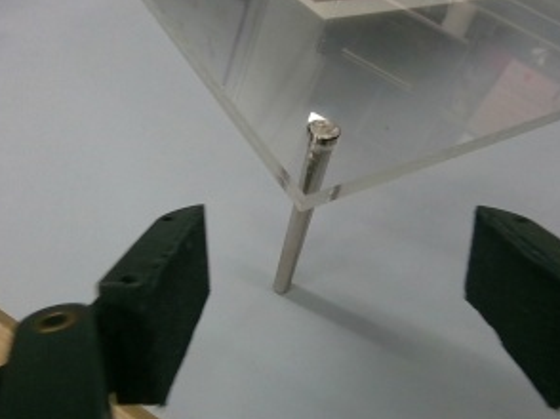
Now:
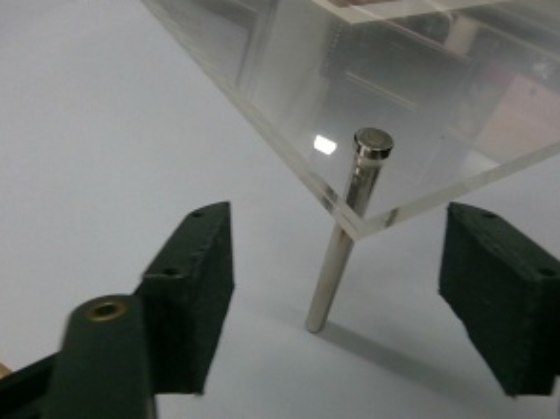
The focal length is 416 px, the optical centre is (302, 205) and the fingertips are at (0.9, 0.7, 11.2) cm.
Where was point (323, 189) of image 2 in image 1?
[278, 169]
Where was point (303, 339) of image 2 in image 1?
[270, 299]
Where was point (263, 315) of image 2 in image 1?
[232, 275]
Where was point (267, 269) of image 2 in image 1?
[241, 237]
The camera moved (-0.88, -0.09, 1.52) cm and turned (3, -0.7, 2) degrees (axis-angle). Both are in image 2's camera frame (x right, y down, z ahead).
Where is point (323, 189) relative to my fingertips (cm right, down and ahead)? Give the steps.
Same point in image 1: (278, 169)
Lens distortion: small
With the camera's turn undone = (278, 169) rotated by (-3, 0.7, -2) degrees = (282, 192)
Parallax in x = 282 − 323 = -41 px
Pixels from centre = 282 − 302 = -20 px
Depth = (focal length × move right − pixels from centre × move ahead) / parallax = (416 × (-0.88) − (-20) × 1.52) / (-41) = (-366.08 − (-30.4)) / (-41) = -335.68 / (-41) = 8.2 cm
Right of the camera = (x − centre x) × depth / focal length = (323 − 302) × 8.2 / 416 = 0.4 cm
Down from the camera = (y − centre y) × depth / focal length = (189 − 205) × 8.2 / 416 = -0.3 cm
From the fingertips = (right, down, depth) − fingertips = (0.4, -0.3, 8.2) − (0.9, 0.7, 11.2) = (-0.5, -1.0, -3.0) cm
Would the fingertips close on that exact spot? no
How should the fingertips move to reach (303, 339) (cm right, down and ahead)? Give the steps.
Same point in image 1: (270, 299)
Lens distortion: small
With the camera's turn undone = (270, 299) rotated by (-3, 0.7, -2) degrees = (278, 323)
Parallax in x = 278 − 303 = -25 px
Pixels from centre = 278 − 302 = -24 px
Depth = (focal length × move right − pixels from centre × move ahead) / parallax = (416 × (-0.88) − (-24) × 1.52) / (-25) = (-366.08 − (-36.48)) / (-25) = -329.6 / (-25) = 13.2 cm
Right of the camera = (x − centre x) × depth / focal length = (303 − 302) × 13.2 / 416 = 0.0 cm
Down from the camera = (y − centre y) × depth / focal length = (339 − 205) × 13.2 / 416 = 4.3 cm
From the fingertips = (right, down, depth) − fingertips = (0.0, 4.3, 13.2) − (0.9, 0.7, 11.2) = (-0.9, 3.6, 2.0) cm
Would the fingertips close on that exact spot? no
